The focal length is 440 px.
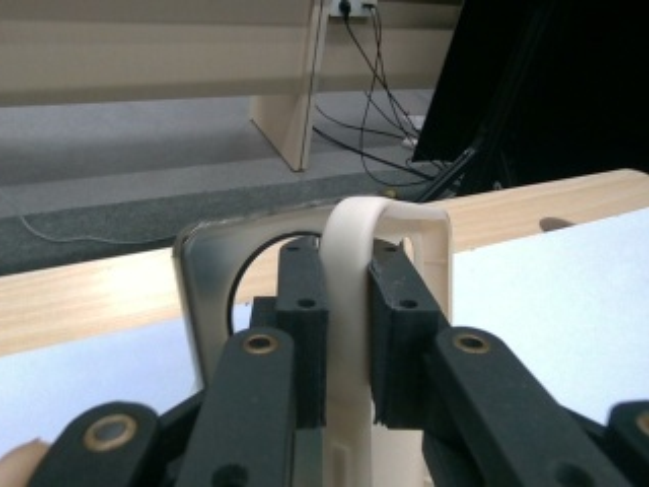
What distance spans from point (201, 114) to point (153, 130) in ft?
0.974

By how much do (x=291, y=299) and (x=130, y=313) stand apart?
259 millimetres

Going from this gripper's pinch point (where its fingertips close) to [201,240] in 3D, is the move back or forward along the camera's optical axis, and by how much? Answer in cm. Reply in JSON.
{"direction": "forward", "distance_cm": 1.9}

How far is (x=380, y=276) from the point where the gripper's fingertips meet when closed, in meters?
0.024

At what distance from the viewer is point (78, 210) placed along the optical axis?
1454 mm

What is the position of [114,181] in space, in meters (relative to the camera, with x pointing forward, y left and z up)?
(1.612, 0.789, 0.232)

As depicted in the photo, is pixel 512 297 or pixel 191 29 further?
pixel 191 29

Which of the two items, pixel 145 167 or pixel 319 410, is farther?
pixel 145 167

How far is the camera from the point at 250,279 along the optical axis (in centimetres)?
34.6

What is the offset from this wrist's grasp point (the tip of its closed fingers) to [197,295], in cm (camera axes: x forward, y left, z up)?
(1.7, 4.2, -0.8)

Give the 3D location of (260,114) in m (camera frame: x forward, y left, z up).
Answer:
(2.039, 0.299, 0.600)

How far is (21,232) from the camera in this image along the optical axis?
1.330m

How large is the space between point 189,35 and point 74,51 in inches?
13.50

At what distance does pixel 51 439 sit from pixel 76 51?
137.7 centimetres

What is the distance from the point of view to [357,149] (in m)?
2.065

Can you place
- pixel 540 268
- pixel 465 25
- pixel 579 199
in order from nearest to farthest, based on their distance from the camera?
pixel 540 268 → pixel 579 199 → pixel 465 25

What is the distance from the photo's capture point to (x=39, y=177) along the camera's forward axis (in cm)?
156.9

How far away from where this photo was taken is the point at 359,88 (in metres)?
1.685

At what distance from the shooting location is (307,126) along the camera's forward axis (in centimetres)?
171.3

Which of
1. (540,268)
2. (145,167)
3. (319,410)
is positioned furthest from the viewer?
(145,167)

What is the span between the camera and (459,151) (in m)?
1.563

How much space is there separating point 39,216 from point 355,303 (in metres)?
1.620

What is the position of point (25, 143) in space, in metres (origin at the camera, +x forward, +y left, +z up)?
(1.744, 1.234, 0.415)

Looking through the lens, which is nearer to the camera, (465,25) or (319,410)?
(319,410)

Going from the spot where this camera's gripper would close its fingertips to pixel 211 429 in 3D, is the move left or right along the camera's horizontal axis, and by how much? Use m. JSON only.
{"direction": "left", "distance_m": 0.017}

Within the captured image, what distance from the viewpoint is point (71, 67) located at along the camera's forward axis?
4.192 ft

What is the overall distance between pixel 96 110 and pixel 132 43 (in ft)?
3.007
